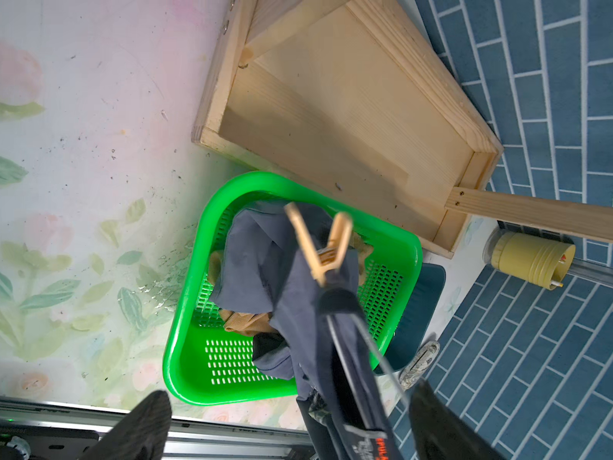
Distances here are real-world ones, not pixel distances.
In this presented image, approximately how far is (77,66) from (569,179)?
0.785 meters

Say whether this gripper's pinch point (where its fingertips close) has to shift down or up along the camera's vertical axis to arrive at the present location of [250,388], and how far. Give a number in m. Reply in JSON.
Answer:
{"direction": "down", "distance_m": 0.143}

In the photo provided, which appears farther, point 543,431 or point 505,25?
point 543,431

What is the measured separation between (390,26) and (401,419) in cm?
96.4

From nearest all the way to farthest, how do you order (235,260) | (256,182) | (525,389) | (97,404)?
(256,182)
(235,260)
(97,404)
(525,389)

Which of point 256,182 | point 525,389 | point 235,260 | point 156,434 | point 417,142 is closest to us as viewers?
point 156,434

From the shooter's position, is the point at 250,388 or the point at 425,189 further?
the point at 425,189

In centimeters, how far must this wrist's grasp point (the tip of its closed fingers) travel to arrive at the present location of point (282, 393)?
31.1

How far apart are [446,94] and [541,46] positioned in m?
0.114

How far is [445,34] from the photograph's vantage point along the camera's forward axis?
1.479 ft

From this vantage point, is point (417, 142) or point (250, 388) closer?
point (250, 388)

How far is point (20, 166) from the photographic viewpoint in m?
0.227

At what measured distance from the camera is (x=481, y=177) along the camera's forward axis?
22.71 inches

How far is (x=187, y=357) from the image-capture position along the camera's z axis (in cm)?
29.9

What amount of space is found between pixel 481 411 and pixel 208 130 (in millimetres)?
938

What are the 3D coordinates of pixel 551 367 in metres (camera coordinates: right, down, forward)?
(0.629, 0.331, 0.691)

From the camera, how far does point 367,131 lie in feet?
1.401

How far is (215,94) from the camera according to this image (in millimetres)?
261

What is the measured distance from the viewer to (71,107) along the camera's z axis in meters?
0.238

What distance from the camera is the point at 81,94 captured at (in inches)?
9.46

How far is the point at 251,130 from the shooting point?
33.0cm

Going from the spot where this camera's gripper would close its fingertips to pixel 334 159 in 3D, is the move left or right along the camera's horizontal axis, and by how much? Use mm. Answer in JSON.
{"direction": "right", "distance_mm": 48}

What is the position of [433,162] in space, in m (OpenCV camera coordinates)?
(0.249, -0.122, 0.537)

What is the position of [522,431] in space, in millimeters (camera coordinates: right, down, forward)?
(544, 477, 661)

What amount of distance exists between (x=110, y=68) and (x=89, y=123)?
0.054 m

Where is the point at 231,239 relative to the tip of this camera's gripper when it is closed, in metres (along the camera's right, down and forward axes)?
(-0.078, -0.045, 0.190)

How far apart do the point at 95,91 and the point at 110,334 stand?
0.261 m
